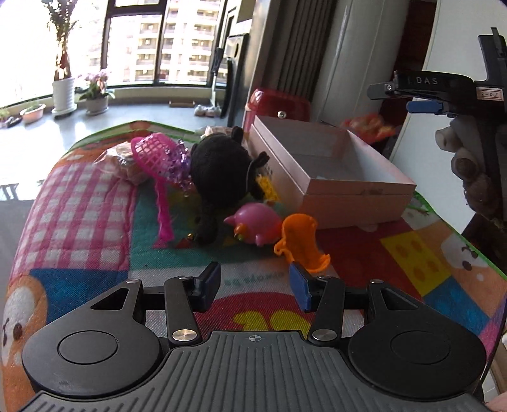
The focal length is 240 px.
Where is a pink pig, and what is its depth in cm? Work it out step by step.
Location: (255, 226)
Endpoints: (241, 206), (272, 244)
Apparent size = sqrt((272 - 241)^2 + (244 - 206)^2) = 49 px
Physical size ≈ 4.3 cm
Depth = focal length * physical size / apparent size = 240 * 4.3 / 49 = 21.1 cm
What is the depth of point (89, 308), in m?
0.063
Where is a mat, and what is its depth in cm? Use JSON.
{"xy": [95, 202], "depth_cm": 21.9}
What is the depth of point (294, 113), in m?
0.836
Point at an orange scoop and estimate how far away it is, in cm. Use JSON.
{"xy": [299, 241], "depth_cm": 19.7}
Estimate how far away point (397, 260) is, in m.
0.241
